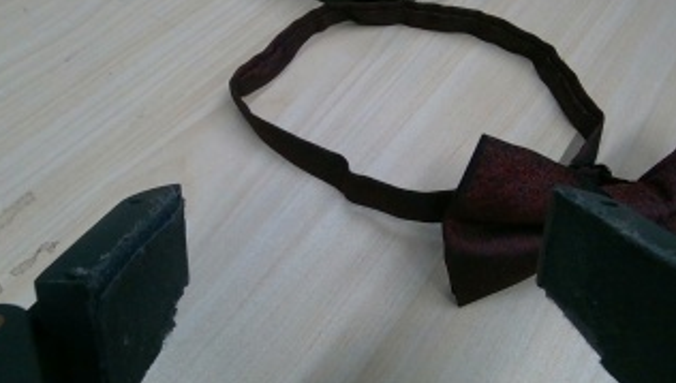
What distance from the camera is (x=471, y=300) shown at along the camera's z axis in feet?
0.527

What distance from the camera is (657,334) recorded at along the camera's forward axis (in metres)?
0.071

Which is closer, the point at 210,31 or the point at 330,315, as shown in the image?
the point at 330,315

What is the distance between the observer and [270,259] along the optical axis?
17.0 centimetres

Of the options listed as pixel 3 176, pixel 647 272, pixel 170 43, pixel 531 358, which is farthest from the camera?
pixel 170 43

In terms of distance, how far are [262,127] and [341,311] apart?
8.2cm

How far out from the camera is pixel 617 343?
0.260 ft

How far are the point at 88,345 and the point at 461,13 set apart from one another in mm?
217

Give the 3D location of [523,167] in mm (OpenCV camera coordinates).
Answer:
(53, -7, 136)

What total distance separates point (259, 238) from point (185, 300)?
3.4cm

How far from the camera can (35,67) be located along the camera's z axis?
222 mm

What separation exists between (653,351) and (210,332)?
12.6 cm

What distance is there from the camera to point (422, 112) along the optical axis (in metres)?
0.206

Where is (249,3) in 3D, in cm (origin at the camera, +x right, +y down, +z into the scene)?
(-4.8, -10.1, 24.6)

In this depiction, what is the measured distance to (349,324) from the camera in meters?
0.158

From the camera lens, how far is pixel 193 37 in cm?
23.2

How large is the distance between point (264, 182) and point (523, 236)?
9.8 centimetres

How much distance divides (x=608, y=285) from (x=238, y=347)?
114 mm

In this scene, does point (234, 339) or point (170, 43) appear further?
point (170, 43)

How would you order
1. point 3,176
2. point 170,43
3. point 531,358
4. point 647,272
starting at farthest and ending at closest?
point 170,43 > point 3,176 > point 531,358 > point 647,272

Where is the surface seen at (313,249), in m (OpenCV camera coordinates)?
(-0.009, 0.021, 0.172)

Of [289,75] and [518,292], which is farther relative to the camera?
[289,75]

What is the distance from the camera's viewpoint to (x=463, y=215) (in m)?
0.144
